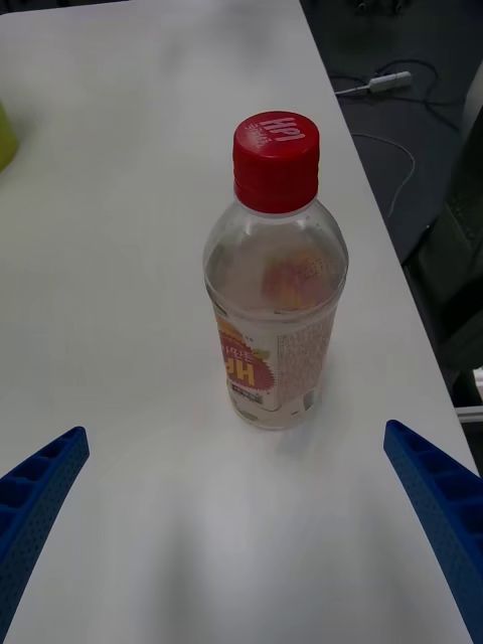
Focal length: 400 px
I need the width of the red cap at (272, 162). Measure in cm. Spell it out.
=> three centimetres
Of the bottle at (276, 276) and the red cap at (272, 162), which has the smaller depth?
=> the red cap
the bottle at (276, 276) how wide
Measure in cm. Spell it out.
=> six centimetres
